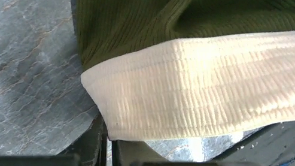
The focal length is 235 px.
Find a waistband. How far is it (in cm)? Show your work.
Pixel: (199, 92)
Edge pixels: (189, 39), (197, 137)
Size in the image = sqrt((197 - 189)**2 + (137 - 39)**2) = 98 px
Actual size ~ 3.5 cm
Depth = focal length * actual size / size in the image = 235 * 3.5 / 98 = 8.4 cm
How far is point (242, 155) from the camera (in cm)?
22.6
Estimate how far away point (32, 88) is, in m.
0.130
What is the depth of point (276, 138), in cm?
24.0
